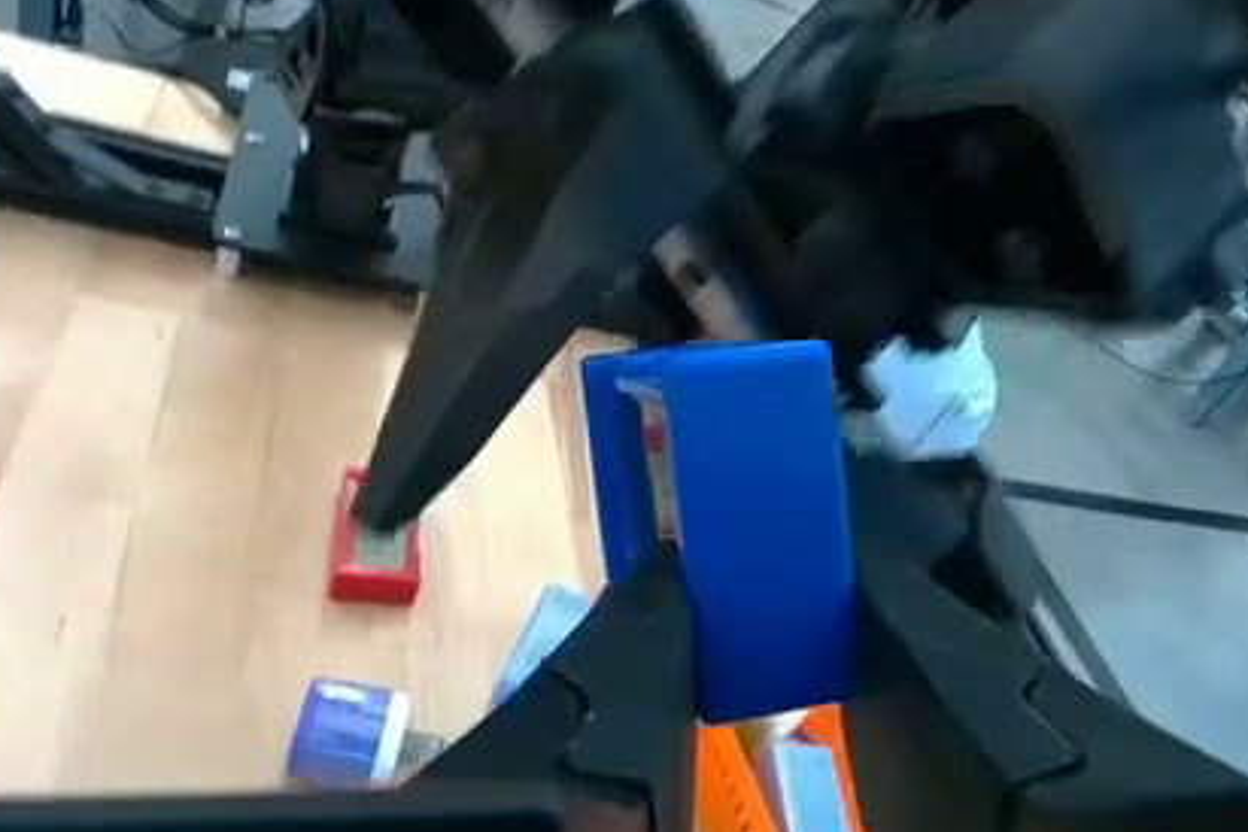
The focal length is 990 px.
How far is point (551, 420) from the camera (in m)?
0.539
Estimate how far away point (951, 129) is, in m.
0.165
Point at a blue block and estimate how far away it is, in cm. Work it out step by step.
Position in the image: (751, 499)
Endpoints: (704, 344), (746, 718)
Apparent size = √((746 − 704)² + (718 − 344)²) = 376 px
Real size ≈ 3.5 cm
Distance = focal length × real size / apparent size = 990 × 3.5 / 376 = 9.2 cm
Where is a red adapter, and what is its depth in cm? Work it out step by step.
Position in the image: (371, 560)
Endpoints: (332, 535), (417, 535)
Apparent size = 417 − 332 = 85 px
Real size ≈ 3.4 cm
Distance = focal length × real size / apparent size = 990 × 3.4 / 85 = 39.6 cm
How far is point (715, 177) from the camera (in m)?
0.159
